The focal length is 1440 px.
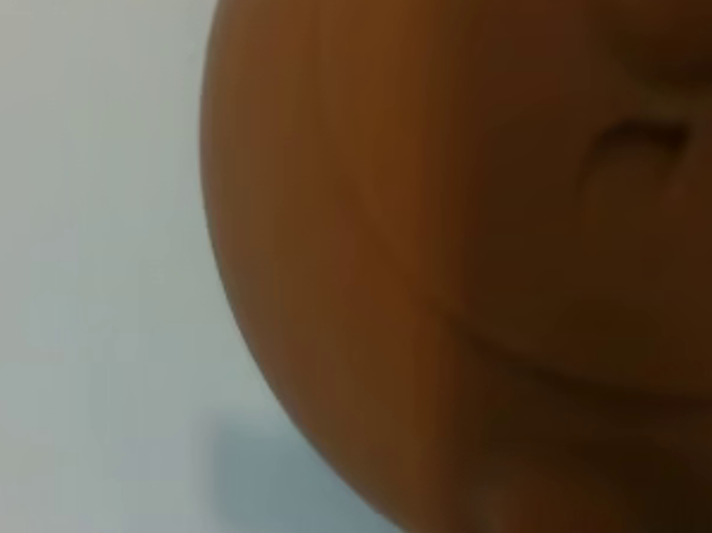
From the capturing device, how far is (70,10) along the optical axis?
0.975 feet

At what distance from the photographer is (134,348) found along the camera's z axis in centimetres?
30.4

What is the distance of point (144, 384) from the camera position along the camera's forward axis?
0.999 ft

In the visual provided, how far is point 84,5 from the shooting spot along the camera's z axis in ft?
0.966

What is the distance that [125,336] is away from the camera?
305 millimetres

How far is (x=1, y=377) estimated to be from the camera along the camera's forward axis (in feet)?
1.088

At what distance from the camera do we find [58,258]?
31.3cm

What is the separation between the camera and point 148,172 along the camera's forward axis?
0.960 feet
